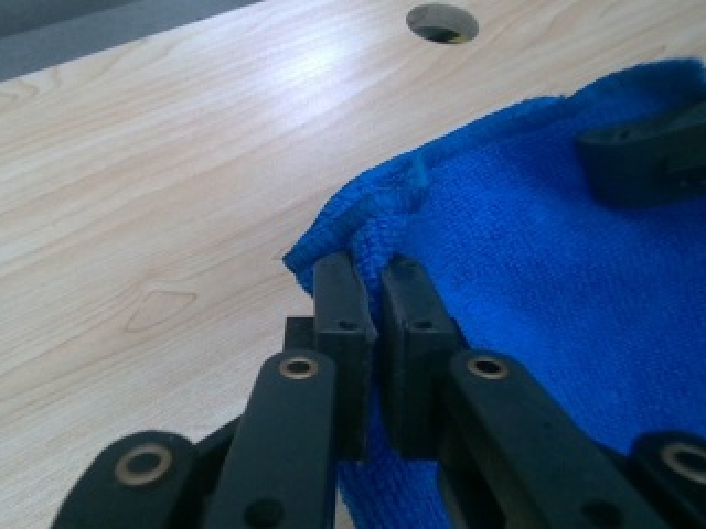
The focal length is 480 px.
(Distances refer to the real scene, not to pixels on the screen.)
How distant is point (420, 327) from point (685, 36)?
0.382 metres

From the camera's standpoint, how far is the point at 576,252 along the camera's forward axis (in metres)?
0.124

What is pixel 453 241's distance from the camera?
0.380 ft

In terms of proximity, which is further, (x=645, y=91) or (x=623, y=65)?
(x=623, y=65)

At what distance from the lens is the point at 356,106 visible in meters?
0.275

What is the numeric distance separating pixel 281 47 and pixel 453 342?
0.276 metres

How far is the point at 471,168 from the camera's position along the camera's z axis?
12.2 cm

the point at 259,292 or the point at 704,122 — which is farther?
the point at 259,292

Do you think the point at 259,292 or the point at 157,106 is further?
the point at 157,106

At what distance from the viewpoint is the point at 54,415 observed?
0.545 feet

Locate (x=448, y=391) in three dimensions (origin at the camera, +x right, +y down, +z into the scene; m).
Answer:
(0.014, 0.018, 0.070)

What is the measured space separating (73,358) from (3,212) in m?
0.089

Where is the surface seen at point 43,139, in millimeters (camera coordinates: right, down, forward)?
(-163, -66, 238)

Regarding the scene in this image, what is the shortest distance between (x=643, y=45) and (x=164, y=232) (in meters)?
0.334

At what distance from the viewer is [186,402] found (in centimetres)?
17.4

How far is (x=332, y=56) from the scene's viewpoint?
0.299m

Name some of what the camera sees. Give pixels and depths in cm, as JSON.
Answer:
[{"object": "pinched blue cloth", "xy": [563, 287], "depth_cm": 12.4}]

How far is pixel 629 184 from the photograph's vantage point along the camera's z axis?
11.0cm
